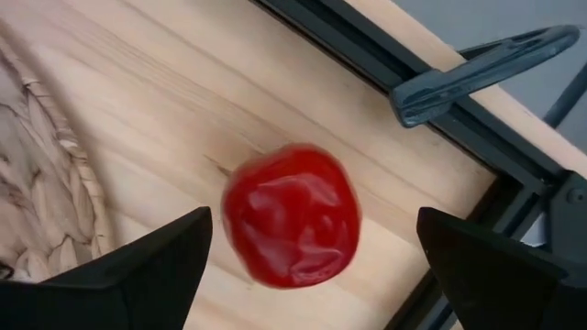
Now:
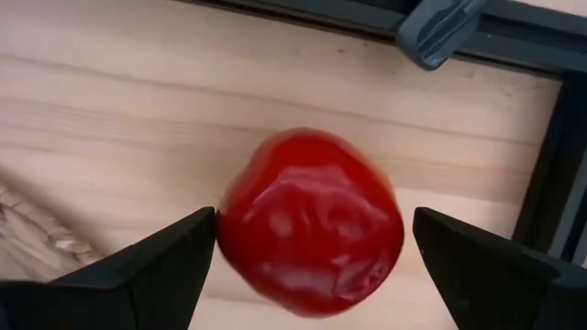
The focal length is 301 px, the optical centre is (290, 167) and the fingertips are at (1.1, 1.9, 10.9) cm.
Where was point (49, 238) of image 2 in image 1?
[56, 134]
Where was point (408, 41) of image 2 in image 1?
[397, 100]
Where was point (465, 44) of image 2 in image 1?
[436, 119]
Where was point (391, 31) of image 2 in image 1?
[388, 87]
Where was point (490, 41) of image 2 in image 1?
[453, 125]
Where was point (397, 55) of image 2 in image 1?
[386, 106]
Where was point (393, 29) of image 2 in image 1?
[390, 87]
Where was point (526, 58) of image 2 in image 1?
[476, 148]
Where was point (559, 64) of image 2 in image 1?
[497, 163]
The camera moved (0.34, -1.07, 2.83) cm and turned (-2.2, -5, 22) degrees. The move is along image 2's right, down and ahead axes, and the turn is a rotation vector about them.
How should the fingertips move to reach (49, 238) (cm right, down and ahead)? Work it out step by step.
Same point in image 1: (56, 134)
Lens distortion: small
Without the rotation = (56, 134) rotated by (2.2, 5, -22) degrees = (97, 205)
Disparity in x = 97 − 49 = 48 px
Pixels from centre = 97 − 290 = -193 px
Depth = (focal length × move right − pixels from centre × move ahead) ÷ disparity = (301 × 0.34 − (-193) × 2.83) ÷ 48 = (102.34 − (-546.19)) ÷ 48 = 648.53 ÷ 48 = 13.5 cm
Right of the camera ≈ -11.0 cm
Down from the camera ≈ 3.3 cm
From the fingertips = (right, down, depth) − fingertips = (-11.0, 3.3, 13.5) − (1.1, 1.9, 10.9) = (-12.1, 1.4, 2.6) cm
Between the fingers? no
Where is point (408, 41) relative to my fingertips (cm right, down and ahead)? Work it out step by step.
Same point in image 1: (397, 100)
Lens distortion: small
Without the rotation = (397, 100) rotated by (2.2, 5, -22) degrees = (391, 44)
Disparity in x = 391 − 408 = -17 px
Pixels from centre = 391 − 290 = 101 px
Depth = (focal length × move right − pixels from centre × move ahead) ÷ disparity = (301 × 0.34 − 101 × 2.83) ÷ (-17) = (102.34 − 285.83) ÷ (-17) = -183.49 ÷ (-17) = 10.8 cm
Right of the camera = (x − centre x) × depth ÷ focal length = (408 − 290) × 10.8 ÷ 301 = 4.2 cm
Down from the camera = (y − centre y) × depth ÷ focal length = (41 − 167) × 10.8 ÷ 301 = -4.5 cm
From the fingertips = (right, down, depth) − fingertips = (4.2, -4.5, 10.8) − (1.1, 1.9, 10.9) = (3.1, -6.4, -0.1) cm
Between the fingers? no
